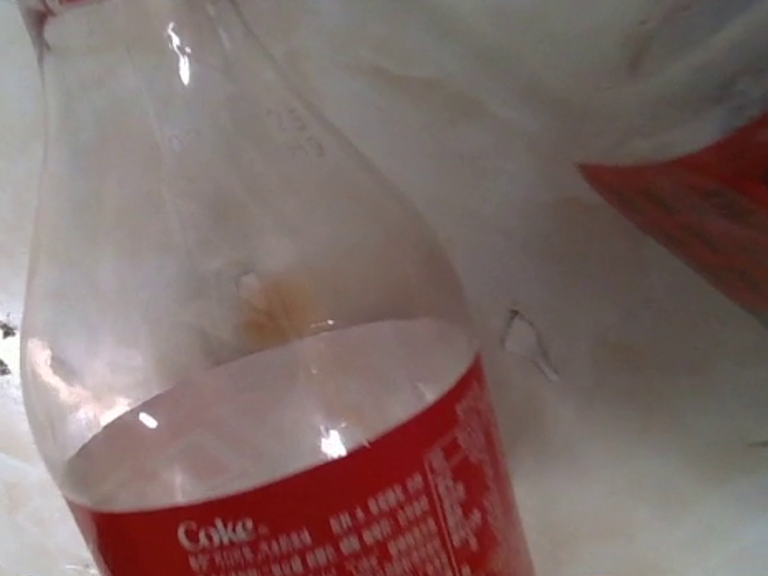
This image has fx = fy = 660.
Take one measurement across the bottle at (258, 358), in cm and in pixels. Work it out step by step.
Real span ≈ 9.1 cm
Endpoints: (28, 417), (465, 306)
Span in the image = sqrt((465 - 28)^2 + (417 - 306)^2) = 451 px
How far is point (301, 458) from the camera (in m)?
0.075
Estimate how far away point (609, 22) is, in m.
0.108
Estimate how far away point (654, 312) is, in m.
0.121
